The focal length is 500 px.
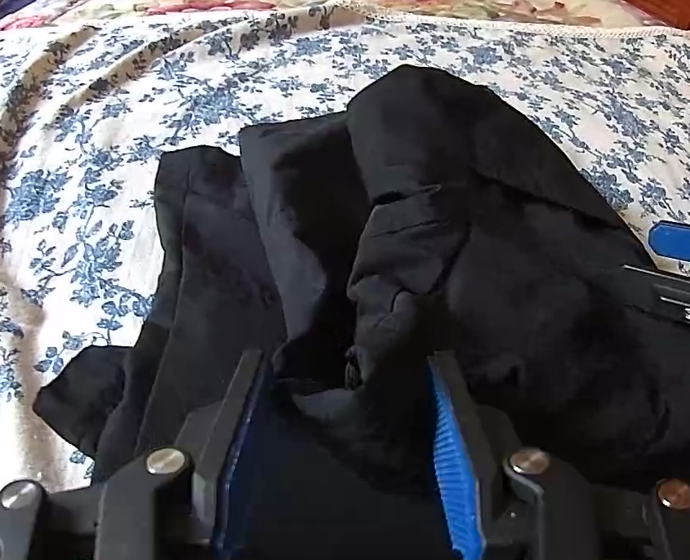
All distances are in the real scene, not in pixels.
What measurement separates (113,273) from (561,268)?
0.234m

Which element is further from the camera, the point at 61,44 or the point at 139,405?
the point at 61,44

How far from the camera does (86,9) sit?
0.668 m

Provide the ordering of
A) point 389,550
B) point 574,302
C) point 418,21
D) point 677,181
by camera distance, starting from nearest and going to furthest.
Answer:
point 389,550
point 574,302
point 677,181
point 418,21

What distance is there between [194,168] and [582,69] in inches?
21.97

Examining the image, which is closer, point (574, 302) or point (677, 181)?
point (574, 302)

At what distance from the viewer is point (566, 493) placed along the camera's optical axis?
0.224 ft

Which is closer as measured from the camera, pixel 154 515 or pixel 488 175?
pixel 154 515

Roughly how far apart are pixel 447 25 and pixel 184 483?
0.752 m

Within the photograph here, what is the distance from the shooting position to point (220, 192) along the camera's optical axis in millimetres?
297

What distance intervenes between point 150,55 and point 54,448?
461 mm

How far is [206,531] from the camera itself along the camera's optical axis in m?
0.066

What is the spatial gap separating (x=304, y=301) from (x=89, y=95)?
0.385 m

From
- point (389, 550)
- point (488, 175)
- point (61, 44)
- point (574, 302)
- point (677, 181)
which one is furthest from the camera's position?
point (61, 44)

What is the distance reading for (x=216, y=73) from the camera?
0.489m

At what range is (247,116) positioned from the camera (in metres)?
0.422

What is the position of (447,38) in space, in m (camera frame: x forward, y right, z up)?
(0.634, 0.143, 0.336)

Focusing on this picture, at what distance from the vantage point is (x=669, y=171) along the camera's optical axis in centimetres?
41.8

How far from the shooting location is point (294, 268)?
18.8 centimetres

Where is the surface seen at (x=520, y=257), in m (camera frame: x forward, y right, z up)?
(0.179, 0.065, 0.008)

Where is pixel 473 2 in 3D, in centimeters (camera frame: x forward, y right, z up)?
(82.6, 24.5, 52.4)

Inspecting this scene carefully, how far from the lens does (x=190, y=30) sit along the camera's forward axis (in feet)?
1.785

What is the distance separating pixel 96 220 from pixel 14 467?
0.584ft
